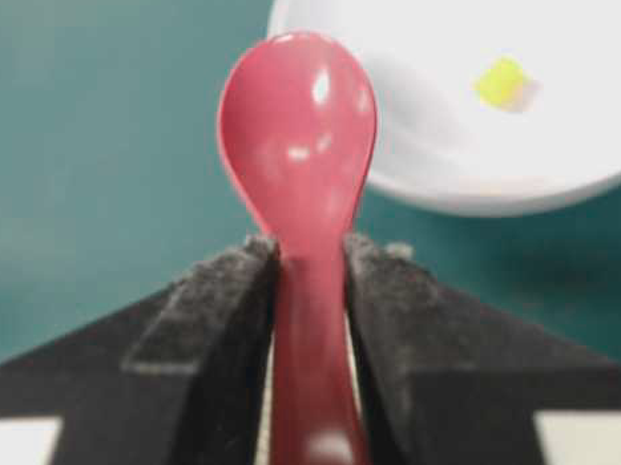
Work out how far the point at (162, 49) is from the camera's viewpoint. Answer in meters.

Approximately 0.402 m.

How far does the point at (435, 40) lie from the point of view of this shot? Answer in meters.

Around 0.335 m.

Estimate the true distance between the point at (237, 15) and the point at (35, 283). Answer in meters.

Somewhere around 0.153 m.

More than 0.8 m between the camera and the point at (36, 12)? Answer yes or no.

No.

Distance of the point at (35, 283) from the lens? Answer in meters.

I'd estimate 0.352 m.

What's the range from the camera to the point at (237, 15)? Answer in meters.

Approximately 0.402 m.

